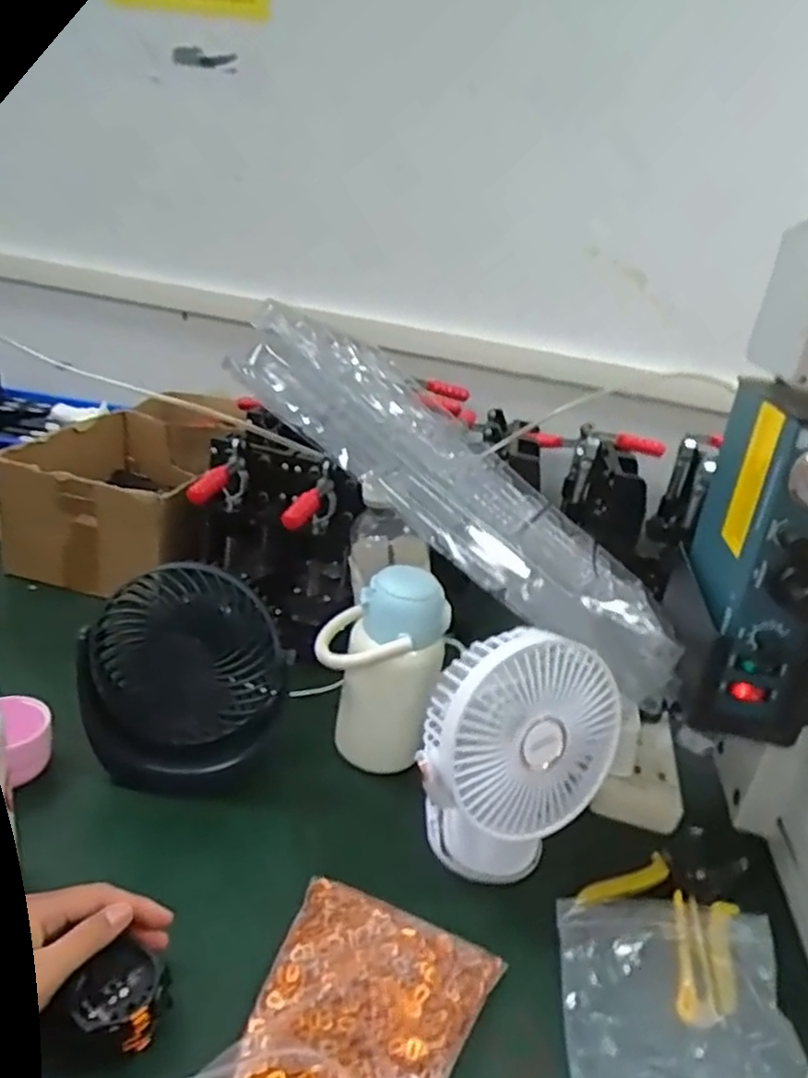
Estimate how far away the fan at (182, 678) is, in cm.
58.5
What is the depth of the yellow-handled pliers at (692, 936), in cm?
54.8
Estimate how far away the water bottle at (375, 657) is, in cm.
63.4
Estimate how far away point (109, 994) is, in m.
0.402
